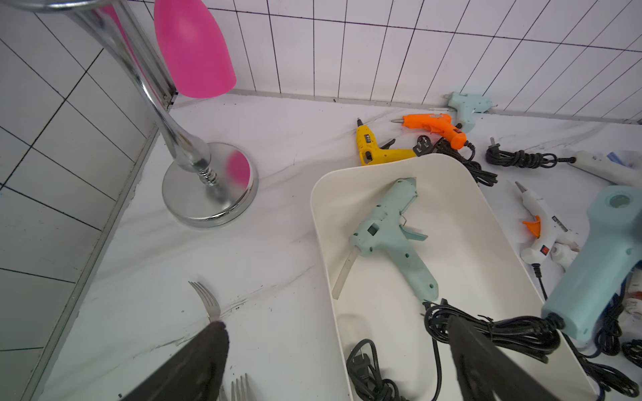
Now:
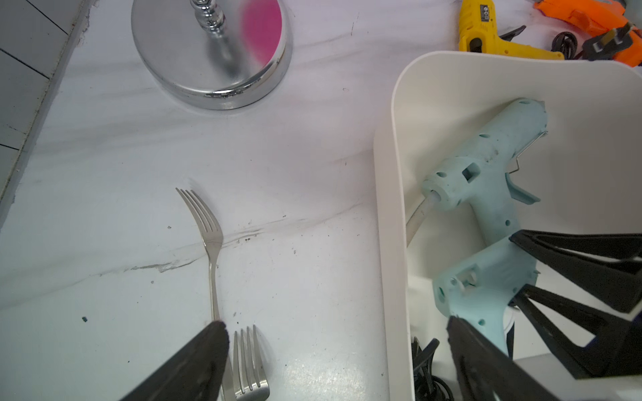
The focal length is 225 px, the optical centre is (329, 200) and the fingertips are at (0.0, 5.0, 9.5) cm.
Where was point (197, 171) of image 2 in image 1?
[201, 268]
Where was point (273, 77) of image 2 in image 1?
[248, 199]
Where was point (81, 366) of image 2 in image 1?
out of view
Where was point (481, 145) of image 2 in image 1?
[377, 211]
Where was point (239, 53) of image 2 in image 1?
[226, 190]
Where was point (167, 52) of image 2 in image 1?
[182, 200]
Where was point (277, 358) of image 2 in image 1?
[264, 396]
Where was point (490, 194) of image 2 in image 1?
[390, 239]
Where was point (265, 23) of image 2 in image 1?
[241, 171]
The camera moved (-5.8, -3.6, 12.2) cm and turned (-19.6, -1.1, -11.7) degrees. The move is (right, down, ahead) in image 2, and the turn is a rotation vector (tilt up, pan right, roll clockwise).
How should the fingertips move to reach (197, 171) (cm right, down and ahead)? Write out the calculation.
In image 1: (201, 268)
Lens distortion: small, but non-square pixels can throw off triangulation
Estimated depth ~ 22.0 cm
Right of the camera ~ -13.0 cm
Down from the camera ~ -2.7 cm
Offset = (right, down, depth) - fingertips = (-13.0, -2.7, 22.0) - (0.0, 5.0, 9.5) = (-13.0, -7.7, 12.5) cm
Between the fingers? no
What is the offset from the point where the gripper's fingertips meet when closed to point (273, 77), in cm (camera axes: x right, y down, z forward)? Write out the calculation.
In image 1: (248, 199)
Lens distortion: small, but non-square pixels can throw off triangulation
Estimated depth ~ 23.3 cm
Right of the camera ~ -5.8 cm
Down from the camera ~ -12.0 cm
Offset = (right, down, depth) - fingertips = (-5.8, -12.0, 23.3) - (0.0, 5.0, 9.5) = (-5.8, -17.0, 13.8) cm
Between the fingers? no
